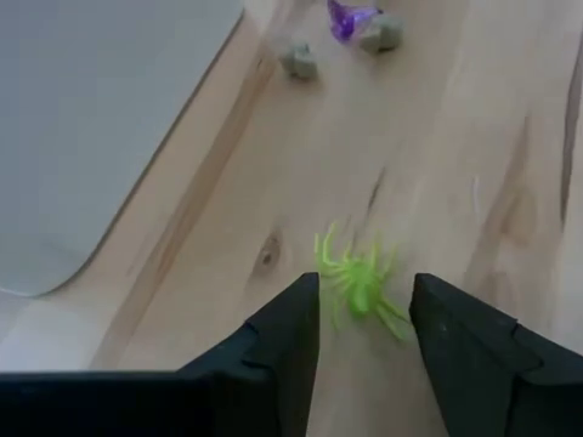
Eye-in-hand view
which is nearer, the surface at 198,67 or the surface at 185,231 the surface at 185,231
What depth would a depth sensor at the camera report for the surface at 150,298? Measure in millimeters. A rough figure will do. 141mm
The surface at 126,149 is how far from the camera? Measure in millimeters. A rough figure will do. 163mm
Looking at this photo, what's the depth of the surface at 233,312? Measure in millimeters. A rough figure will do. 126mm
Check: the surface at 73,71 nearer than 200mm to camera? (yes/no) yes
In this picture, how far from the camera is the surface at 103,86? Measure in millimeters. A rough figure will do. 148mm
